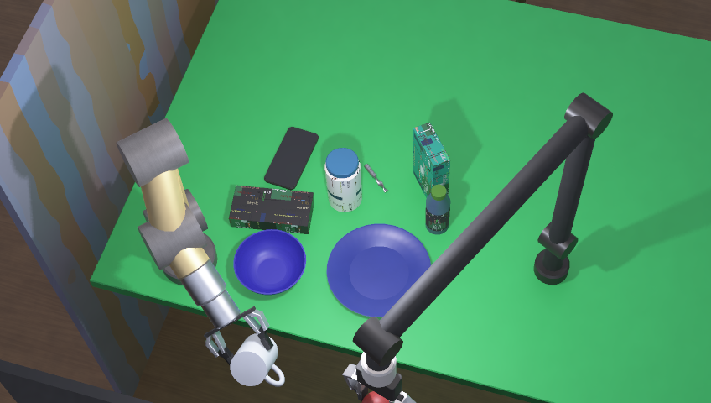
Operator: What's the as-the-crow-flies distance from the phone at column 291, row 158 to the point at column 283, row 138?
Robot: 0.2 feet
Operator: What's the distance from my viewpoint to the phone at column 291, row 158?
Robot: 8.2 feet
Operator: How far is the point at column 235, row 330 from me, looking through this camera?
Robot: 10.3 feet
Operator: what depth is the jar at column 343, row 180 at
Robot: 7.6 feet
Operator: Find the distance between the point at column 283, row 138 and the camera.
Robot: 8.3 feet
